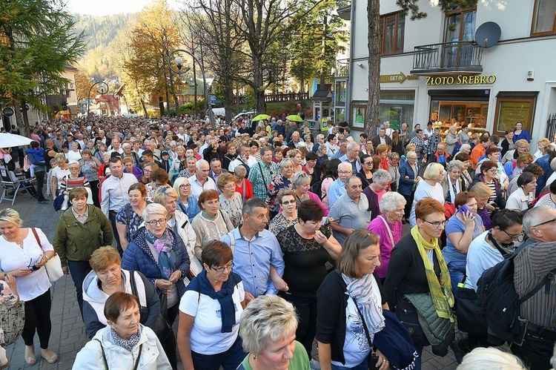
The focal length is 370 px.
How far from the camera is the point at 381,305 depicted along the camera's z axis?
9.25ft

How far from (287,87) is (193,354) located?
181ft

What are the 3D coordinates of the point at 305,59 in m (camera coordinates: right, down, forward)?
(2.82, -12.71, 37.50)

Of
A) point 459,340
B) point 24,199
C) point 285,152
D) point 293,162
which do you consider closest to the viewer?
point 459,340

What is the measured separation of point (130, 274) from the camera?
317 cm

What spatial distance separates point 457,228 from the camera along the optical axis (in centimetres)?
405

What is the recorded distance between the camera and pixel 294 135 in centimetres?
1144

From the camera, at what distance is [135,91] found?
170ft

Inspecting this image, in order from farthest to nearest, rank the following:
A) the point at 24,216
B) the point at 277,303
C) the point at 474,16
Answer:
the point at 474,16 > the point at 24,216 > the point at 277,303

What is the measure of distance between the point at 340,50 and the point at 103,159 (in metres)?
30.8

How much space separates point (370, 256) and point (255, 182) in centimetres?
432

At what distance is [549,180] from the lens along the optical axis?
6211 mm

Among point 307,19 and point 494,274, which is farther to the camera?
point 307,19

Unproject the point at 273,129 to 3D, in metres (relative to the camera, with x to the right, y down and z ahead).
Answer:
(-0.21, -2.81, 18.70)

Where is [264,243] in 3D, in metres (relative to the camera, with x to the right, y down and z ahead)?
(-0.13, 0.58, 3.63)

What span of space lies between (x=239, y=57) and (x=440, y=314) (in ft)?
100

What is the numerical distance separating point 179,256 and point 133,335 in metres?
1.23

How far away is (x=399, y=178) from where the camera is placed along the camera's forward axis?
7742 millimetres

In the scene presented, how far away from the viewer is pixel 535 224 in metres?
3.06

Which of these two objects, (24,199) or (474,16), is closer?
(24,199)

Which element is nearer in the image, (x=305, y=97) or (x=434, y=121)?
(x=434, y=121)

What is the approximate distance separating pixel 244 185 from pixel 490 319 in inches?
162

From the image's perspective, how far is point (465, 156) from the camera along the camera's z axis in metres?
7.11
